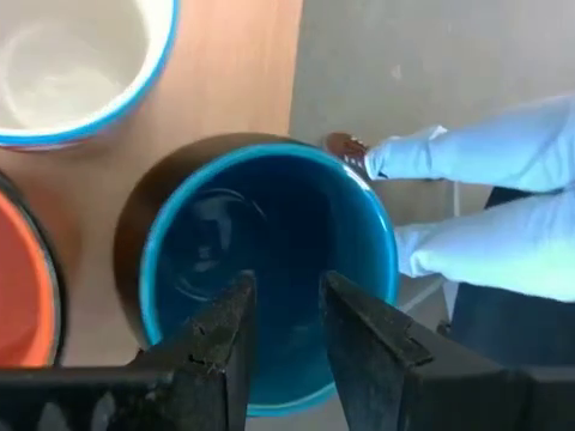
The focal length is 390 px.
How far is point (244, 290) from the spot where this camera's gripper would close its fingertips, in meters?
0.024

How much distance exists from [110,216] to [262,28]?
0.445 ft

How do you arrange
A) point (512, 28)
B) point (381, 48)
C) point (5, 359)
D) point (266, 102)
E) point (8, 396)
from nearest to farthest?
point (8, 396) → point (5, 359) → point (266, 102) → point (381, 48) → point (512, 28)

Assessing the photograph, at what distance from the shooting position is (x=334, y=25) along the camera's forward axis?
1.136 m

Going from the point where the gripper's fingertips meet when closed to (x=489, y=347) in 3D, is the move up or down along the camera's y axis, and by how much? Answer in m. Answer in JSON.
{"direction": "down", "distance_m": 0.239}

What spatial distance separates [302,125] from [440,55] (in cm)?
53.8

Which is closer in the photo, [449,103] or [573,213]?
[573,213]

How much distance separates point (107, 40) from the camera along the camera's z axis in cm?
18.3

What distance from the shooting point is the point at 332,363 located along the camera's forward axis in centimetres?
9.5

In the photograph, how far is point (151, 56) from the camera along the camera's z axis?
109 mm

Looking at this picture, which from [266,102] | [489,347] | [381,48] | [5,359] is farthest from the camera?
[381,48]

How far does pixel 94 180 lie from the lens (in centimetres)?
19.4

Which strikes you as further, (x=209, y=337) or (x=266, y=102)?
(x=266, y=102)

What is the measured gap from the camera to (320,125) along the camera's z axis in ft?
3.731

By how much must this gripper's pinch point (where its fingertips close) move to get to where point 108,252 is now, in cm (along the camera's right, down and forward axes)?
(-9.5, -0.1, 8.7)

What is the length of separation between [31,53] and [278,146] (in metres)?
0.142

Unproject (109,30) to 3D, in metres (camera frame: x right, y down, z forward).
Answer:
(-0.086, -0.090, 0.181)

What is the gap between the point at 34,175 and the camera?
18.3cm

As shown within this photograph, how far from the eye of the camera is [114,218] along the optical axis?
19.8cm

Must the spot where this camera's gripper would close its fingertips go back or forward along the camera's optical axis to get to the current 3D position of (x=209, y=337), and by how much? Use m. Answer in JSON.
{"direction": "back", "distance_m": 0.044}

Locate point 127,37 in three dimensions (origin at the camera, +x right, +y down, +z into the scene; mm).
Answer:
(-77, -86, 180)

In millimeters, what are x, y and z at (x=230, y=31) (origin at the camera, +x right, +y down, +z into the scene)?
(-32, -102, 214)

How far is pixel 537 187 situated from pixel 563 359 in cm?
36.6

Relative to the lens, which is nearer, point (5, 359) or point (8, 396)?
point (8, 396)

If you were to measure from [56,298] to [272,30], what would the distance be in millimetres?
184

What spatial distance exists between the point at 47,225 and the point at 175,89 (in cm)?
9.8

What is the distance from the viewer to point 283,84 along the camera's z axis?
23.1 cm
